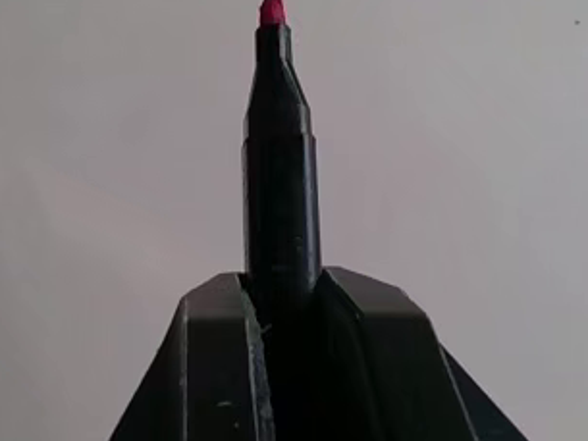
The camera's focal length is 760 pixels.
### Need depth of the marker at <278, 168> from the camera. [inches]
3.7

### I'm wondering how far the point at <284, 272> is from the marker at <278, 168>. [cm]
1.3

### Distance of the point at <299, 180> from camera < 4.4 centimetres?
No

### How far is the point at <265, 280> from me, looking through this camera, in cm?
9.2

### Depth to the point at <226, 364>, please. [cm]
7.0

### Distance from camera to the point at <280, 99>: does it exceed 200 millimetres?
No

